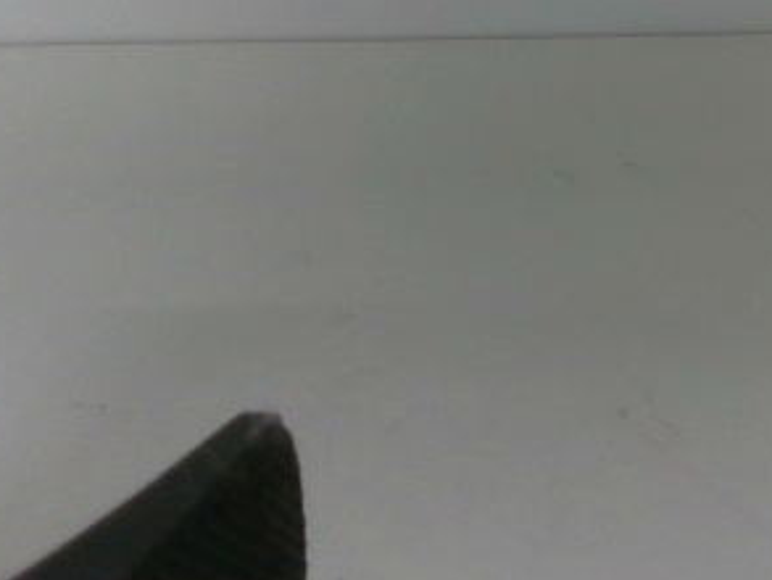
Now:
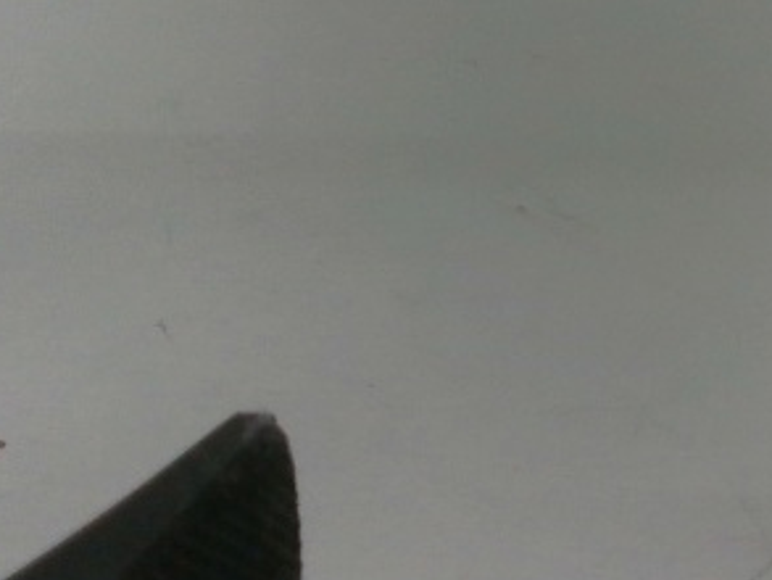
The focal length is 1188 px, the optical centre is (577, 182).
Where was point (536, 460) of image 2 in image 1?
out of view
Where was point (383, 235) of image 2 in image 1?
[511, 452]
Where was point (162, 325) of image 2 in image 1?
[345, 579]
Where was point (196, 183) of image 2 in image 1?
[343, 380]
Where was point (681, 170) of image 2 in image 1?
[770, 344]
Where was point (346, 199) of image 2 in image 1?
[474, 399]
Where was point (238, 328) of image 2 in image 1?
out of view
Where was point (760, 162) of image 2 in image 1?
out of view
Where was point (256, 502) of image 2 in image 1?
on the gripper
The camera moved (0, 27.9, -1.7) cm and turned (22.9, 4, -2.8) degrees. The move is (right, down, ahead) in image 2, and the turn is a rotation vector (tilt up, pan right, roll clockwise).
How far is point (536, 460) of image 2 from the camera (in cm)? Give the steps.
In image 1: out of view, so can't triangulate
Estimated depth ~ 33.9 cm
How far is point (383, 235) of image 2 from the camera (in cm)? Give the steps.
In image 1: (511, 452)
Lens distortion: small
Without the rotation = (511, 452) rotated by (-22.9, -4, 2.8) degrees = (375, 1033)
Parallax in y = 1033 - 235 = 798 px
Pixels from centre = 1033 - 182 = 851 px
Depth = (focal length * move down - pixels from centre * move ahead) / parallax = (1188 * 27.9 - 851 * (-1.7)) / 798 = (33145.2 - (-1446.7)) / 798 = 34591.9 / 798 = 43.3 cm
